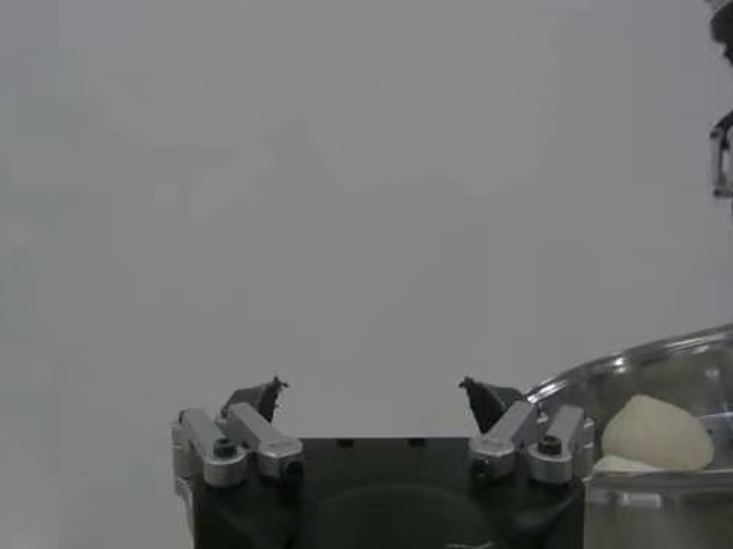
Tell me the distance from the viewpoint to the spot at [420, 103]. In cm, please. Along the camera's viewing axis, the spot at [420, 103] is 67.1 centimetres out.
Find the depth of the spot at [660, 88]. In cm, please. The spot at [660, 88] sits 65.5 centimetres from the camera.
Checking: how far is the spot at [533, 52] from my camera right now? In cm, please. The scene depth at the spot at [533, 52] is 66.7 centimetres.
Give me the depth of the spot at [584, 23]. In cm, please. The spot at [584, 23] sits 66.4 centimetres from the camera.
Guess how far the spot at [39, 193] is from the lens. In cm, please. The camera is separated from the spot at [39, 193] by 66.2 centimetres.
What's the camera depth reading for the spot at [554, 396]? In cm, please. The camera's distance to the spot at [554, 396] comes out to 43.9 centimetres.
